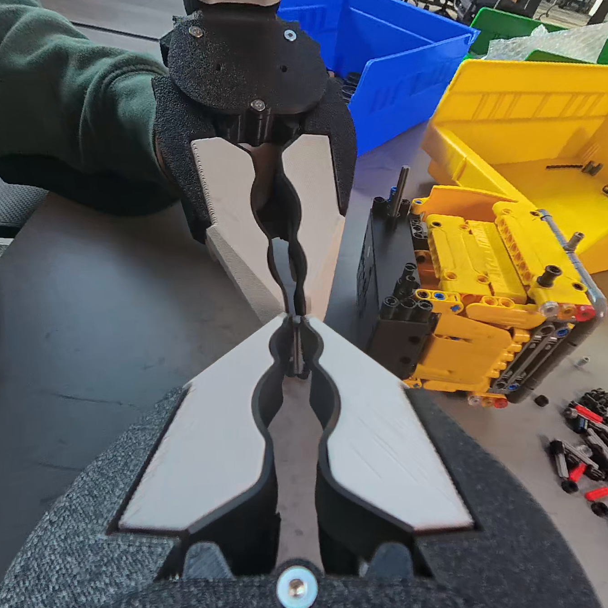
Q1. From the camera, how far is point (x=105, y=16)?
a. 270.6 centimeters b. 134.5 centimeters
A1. a. 270.6 centimeters

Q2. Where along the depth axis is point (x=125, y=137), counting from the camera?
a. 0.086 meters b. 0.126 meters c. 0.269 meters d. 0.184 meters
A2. c. 0.269 meters

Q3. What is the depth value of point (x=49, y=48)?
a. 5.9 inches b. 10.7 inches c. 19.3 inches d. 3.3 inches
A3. b. 10.7 inches

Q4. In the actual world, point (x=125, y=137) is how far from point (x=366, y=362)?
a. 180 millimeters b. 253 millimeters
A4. b. 253 millimeters

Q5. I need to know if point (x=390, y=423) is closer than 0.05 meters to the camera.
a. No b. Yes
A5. a. No

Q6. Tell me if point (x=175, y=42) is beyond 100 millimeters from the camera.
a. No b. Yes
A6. b. Yes

